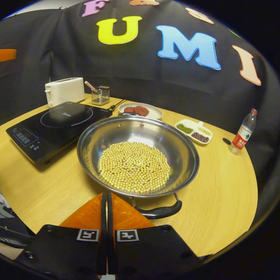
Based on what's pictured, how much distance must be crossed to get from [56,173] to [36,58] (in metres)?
1.229

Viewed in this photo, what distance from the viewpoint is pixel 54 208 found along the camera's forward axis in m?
0.160

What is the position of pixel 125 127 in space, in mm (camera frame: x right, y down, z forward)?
(-42, -41, 356)

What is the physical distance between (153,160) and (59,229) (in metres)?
0.274

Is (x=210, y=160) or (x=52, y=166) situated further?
(x=210, y=160)

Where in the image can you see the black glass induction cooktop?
(58, 126)

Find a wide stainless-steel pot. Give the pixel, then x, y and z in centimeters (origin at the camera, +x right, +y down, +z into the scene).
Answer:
(138, 155), at (-0.4, 4.4, 31.7)

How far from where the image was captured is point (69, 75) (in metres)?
0.740

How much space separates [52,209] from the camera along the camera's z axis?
0.514 ft

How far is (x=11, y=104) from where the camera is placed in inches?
25.24

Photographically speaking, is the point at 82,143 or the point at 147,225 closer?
the point at 147,225

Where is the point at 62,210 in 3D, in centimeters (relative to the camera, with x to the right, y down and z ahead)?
(-13.4, 15.1, 16.3)

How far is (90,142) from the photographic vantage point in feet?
0.894

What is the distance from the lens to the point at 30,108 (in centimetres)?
87.3

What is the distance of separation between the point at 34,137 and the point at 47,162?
90mm

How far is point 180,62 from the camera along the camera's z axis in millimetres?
540

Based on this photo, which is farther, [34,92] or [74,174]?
[34,92]

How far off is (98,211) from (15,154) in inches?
13.91

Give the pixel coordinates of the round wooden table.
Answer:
[227,210]

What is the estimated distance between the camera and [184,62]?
1.748 feet
